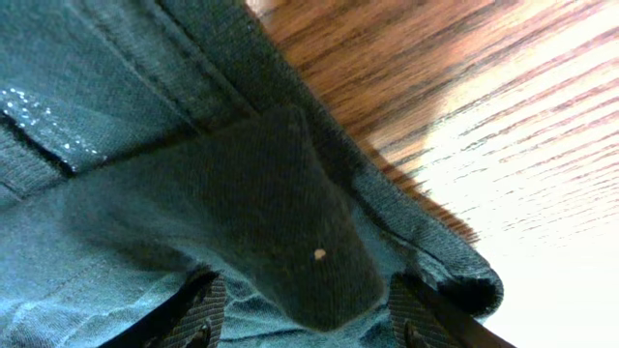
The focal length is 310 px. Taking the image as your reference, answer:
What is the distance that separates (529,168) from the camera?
73mm

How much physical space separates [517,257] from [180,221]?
0.097m

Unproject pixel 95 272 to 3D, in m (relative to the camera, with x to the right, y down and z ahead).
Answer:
(-0.058, 0.027, 0.085)

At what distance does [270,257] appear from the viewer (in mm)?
75

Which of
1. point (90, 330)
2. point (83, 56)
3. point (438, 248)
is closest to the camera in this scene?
point (83, 56)

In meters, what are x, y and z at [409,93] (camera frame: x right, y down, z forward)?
(0.020, -0.015, 0.061)

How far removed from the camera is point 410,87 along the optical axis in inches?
2.37

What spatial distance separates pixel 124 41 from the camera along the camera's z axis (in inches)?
2.10

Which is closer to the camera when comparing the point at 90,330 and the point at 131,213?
the point at 131,213

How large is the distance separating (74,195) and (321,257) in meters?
0.059

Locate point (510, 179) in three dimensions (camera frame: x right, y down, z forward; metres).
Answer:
(0.049, 0.002, 0.075)

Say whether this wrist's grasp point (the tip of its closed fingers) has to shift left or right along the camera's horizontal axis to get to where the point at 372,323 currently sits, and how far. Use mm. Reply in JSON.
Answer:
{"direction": "right", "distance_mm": 23}

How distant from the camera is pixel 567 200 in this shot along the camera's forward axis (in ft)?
0.261

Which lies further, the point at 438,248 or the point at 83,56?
the point at 438,248

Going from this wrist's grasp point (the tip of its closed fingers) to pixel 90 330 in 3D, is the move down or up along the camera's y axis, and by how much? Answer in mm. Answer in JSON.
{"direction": "down", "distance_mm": 22}

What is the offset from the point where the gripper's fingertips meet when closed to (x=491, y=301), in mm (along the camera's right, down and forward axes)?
(58, 5, 2)

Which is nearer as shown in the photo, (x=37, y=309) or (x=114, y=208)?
(x=114, y=208)

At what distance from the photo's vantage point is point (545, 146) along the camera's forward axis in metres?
0.069

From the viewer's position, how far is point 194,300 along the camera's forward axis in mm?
72

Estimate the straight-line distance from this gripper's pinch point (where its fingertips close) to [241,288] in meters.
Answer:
0.020

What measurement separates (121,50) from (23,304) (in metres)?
0.092

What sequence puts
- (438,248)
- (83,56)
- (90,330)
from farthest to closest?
1. (90,330)
2. (438,248)
3. (83,56)

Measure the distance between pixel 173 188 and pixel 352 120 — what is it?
0.041m

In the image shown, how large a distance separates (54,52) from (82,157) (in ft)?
0.075

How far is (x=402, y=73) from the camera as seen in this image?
5.8 cm

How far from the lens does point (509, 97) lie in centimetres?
6.1

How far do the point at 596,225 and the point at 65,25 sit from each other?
5.13 inches
